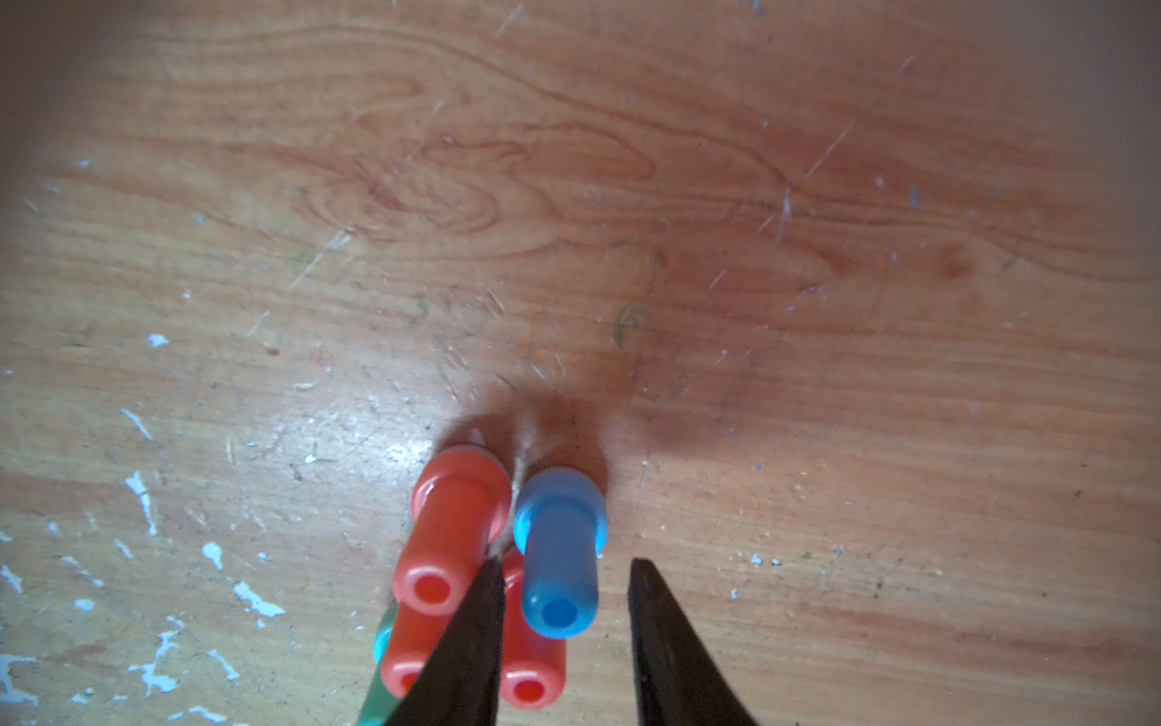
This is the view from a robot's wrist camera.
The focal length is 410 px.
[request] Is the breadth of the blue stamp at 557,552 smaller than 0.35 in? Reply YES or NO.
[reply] NO
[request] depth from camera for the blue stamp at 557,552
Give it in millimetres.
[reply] Looks like 94 mm.
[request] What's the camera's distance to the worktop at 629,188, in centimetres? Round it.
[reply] The depth is 10 cm.
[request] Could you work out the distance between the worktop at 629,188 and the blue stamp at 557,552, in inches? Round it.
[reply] Close to 3 in.
